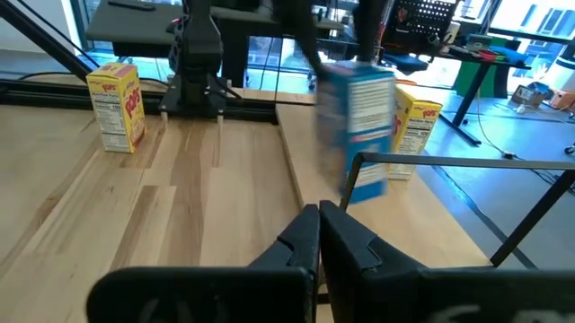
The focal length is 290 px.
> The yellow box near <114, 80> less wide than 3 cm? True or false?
false
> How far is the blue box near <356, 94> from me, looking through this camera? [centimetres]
22.2 cm
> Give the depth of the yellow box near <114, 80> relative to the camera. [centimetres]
39.7 cm
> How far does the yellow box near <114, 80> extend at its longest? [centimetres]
13.2 cm
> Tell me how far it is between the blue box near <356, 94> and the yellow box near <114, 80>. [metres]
0.347 m
